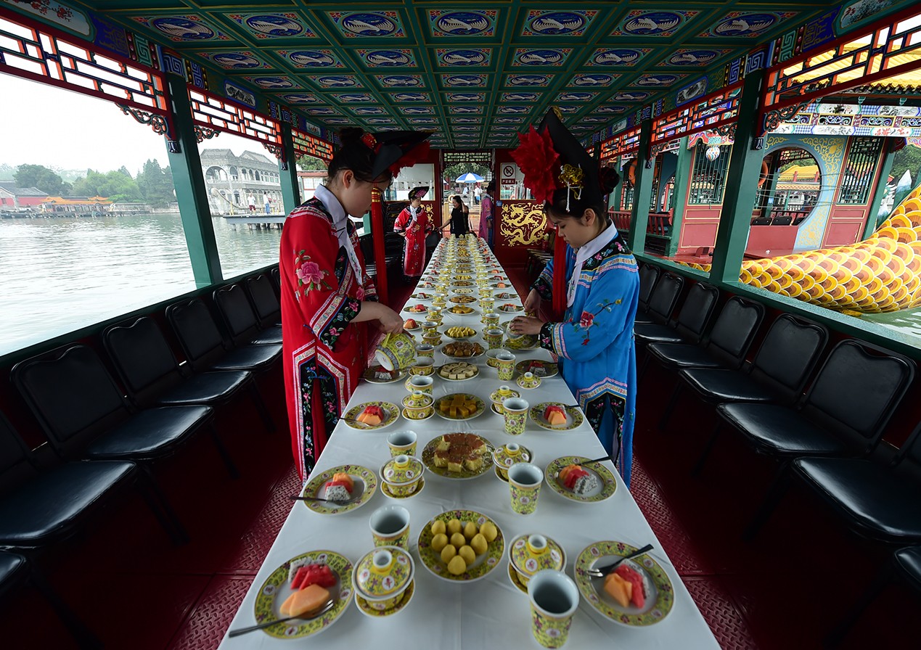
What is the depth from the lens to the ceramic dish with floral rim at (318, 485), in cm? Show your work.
Edge pixels: (305, 506), (375, 473)
Actual size across the line of sight ≈ 24.1 cm
Size in pixels = √((375 - 305)² + (506 - 473)²) = 77 px
Focal length ≈ 380 px
Depth = focal length × actual size / size in pixels = 380 × 24.1 / 77 = 118.9 cm
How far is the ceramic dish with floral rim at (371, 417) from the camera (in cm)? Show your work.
Edge pixels: (342, 419), (399, 410)
Actual size across the line of sight ≈ 24.5 cm
Size in pixels = √((399 - 342)² + (419 - 410)²) = 58 px
Depth = focal length × actual size / size in pixels = 380 × 24.5 / 58 = 160.5 cm
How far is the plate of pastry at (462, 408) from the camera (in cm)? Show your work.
Edge pixels: (434, 406), (485, 406)
Actual size across the line of sight ≈ 21.8 cm
Size in pixels = 485 - 434 = 51 px
Depth = focal length × actual size / size in pixels = 380 × 21.8 / 51 = 162.4 cm
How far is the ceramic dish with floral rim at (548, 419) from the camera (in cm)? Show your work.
Edge pixels: (529, 415), (584, 418)
Actual size across the line of sight ≈ 22.5 cm
Size in pixels = √((584 - 529)² + (418 - 415)²) = 55 px
Depth = focal length × actual size / size in pixels = 380 × 22.5 / 55 = 155.5 cm
